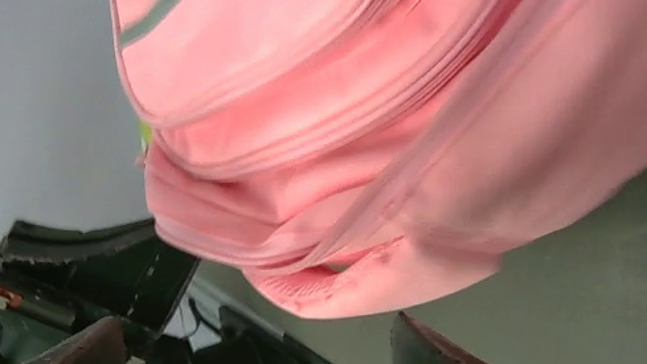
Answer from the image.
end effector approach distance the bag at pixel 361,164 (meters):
0.075
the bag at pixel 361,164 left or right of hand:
right
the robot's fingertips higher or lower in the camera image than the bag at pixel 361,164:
lower
